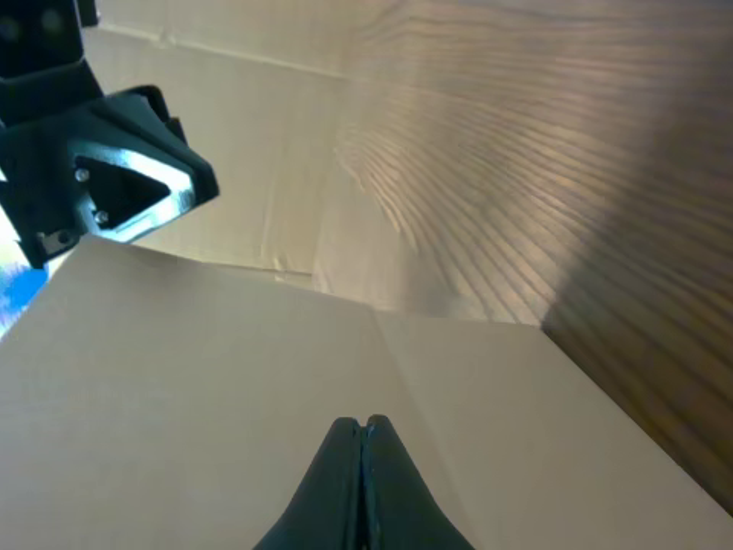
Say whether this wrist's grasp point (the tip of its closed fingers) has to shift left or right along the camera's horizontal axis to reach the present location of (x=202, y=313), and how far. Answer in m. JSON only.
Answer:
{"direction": "left", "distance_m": 0.056}

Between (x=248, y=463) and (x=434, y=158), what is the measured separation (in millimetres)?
364

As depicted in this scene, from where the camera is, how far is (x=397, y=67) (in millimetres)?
569

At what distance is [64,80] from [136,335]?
14.9cm

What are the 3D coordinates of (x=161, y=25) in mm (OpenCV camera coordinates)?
(-337, -411, 800)

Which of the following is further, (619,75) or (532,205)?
(532,205)

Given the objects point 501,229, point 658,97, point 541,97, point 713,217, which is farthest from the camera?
point 501,229

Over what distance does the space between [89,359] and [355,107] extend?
0.691 meters

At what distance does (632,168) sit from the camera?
220mm

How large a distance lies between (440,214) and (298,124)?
57.3 cm

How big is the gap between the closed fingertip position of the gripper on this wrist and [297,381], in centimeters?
6.5

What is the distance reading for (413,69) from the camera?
1.692 ft

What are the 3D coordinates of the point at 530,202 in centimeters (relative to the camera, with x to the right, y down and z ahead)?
(9.7, -4.3, 29.4)

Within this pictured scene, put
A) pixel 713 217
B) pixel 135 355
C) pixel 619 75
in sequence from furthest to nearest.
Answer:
pixel 619 75
pixel 713 217
pixel 135 355

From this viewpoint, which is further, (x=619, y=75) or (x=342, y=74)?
(x=342, y=74)

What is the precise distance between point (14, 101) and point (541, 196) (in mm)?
267

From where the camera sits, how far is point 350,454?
78 millimetres

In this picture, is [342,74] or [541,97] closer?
[541,97]

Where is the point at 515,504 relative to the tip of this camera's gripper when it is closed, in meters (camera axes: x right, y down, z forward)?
(0.044, 0.030, 0.044)

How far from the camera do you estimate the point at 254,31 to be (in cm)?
83.3

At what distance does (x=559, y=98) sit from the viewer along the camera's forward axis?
27.5 cm

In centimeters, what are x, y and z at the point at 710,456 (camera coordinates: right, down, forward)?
(12.1, 6.4, 17.5)

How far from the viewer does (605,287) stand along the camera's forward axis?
9.08 inches

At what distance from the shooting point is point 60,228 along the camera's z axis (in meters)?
0.238

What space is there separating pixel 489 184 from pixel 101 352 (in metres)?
0.272

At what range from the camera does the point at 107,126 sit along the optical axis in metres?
0.214

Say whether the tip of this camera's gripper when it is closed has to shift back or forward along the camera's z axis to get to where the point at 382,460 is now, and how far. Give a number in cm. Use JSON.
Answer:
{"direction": "back", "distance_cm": 2.0}
